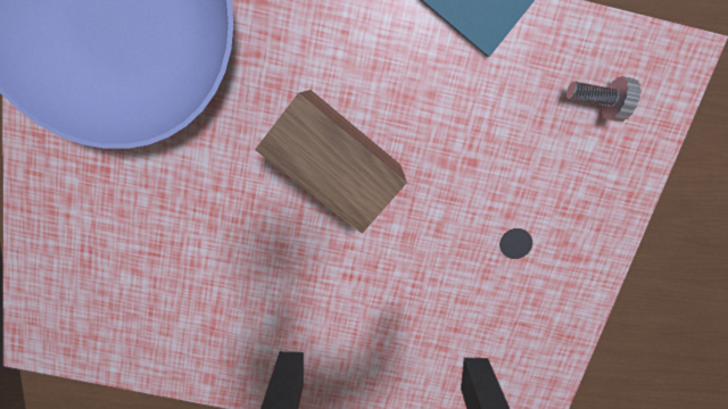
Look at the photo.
how far left right up down to get on the bolt
Tell me briefly.

About 6.0 inches right and 4.2 inches up.

How far are the gripper fingertips from the bowl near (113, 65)? Tell me briefly.

Around 10.6 inches, I'd say.

Is the tool tip closer to the coin or the block near (332, 160)? Answer in a sentence.

The block — that one's closer.

Of pixel (241, 347) and pixel (415, 203), which do my fingertips lie closer to? Tell me briefly.

The nearer one: pixel (415, 203).

How far away along the pointing direction is the bolt from the gripper fingertips? Tell me briefly.

The bolt: 5.5 inches.

What's the spacing between the jaw tips and pixel (585, 266)? Tell me briefly.

My estimate: 9.0 inches.

